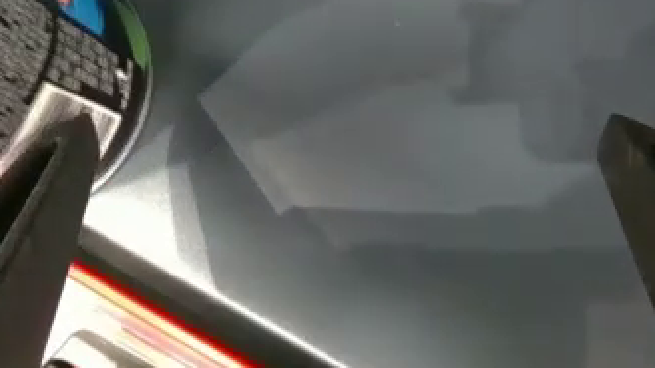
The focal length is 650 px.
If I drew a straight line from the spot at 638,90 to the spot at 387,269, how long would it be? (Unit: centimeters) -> 7.1 centimeters
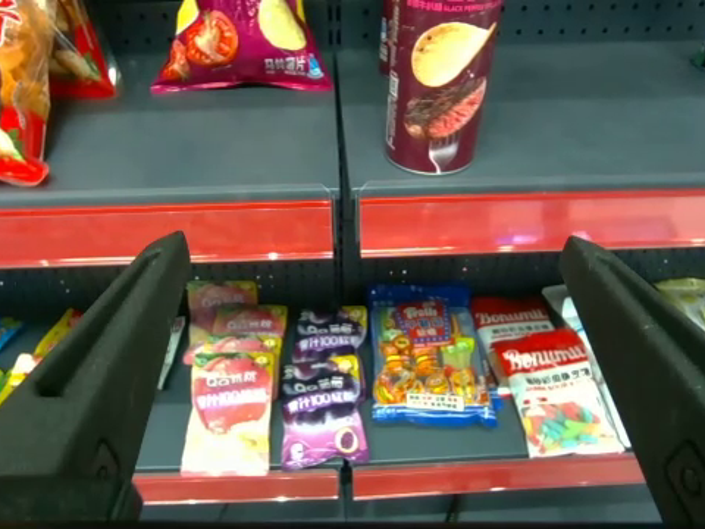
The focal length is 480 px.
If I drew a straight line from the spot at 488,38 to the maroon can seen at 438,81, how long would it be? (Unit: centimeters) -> 3.7 centimeters
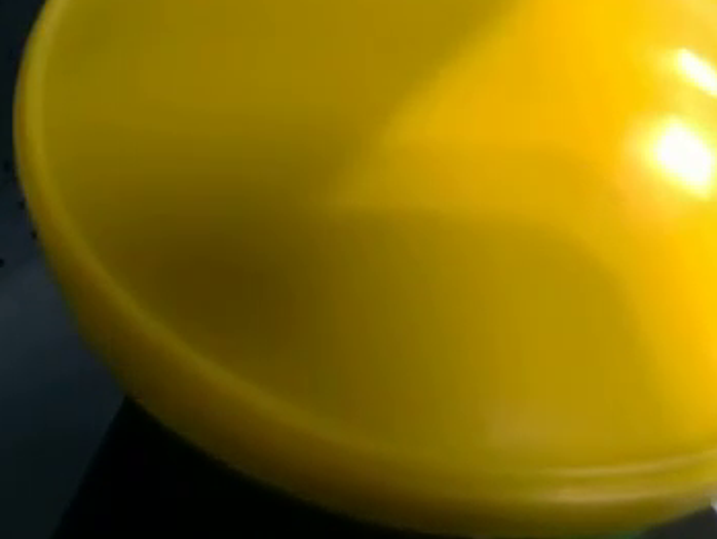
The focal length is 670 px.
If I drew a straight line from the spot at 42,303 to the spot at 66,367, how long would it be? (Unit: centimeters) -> 4.7 centimeters
